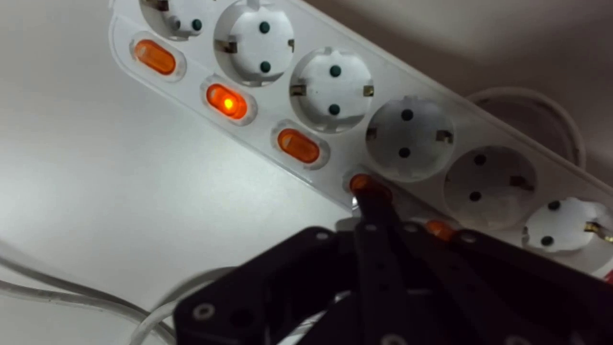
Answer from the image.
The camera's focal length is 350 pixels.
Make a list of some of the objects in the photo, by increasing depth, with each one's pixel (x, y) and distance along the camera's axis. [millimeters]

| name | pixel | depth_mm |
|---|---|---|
| white power strip | [300, 89] | 166 |
| white cable | [579, 156] | 187 |
| white cable | [134, 316] | 263 |

